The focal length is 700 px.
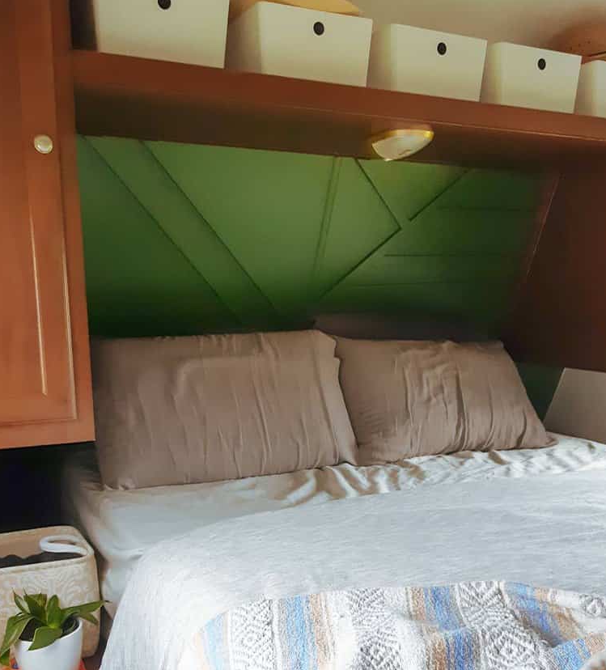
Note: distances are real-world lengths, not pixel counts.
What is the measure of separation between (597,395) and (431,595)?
6.56 ft

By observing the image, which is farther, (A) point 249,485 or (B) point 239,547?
(A) point 249,485

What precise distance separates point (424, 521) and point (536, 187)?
1.64 m

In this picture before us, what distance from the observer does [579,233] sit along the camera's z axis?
266 cm

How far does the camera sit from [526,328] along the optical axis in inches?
117

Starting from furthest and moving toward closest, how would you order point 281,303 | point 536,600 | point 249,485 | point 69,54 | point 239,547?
point 281,303 > point 249,485 > point 69,54 > point 239,547 > point 536,600

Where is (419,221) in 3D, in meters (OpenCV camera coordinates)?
(0.42, -0.41, 2.56)

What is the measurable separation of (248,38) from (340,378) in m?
1.07

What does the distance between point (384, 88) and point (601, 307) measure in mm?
1289

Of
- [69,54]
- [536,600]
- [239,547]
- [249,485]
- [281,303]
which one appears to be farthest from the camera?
[281,303]

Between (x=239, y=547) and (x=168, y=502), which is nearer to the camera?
(x=239, y=547)

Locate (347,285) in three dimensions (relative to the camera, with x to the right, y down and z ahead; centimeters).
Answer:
(16, -18, 258)

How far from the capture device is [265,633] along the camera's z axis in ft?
3.29

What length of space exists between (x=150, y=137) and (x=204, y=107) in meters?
0.34

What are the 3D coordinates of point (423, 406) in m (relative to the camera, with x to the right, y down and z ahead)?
(0.40, 0.24, 2.30)

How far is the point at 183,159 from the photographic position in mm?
2145

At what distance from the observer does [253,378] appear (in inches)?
83.1

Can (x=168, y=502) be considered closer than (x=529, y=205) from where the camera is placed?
Yes

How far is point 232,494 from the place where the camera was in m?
1.84

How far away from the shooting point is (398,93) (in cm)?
188

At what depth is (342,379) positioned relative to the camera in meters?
2.32

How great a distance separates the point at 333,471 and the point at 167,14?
128 centimetres

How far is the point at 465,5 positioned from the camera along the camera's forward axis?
6.98 ft
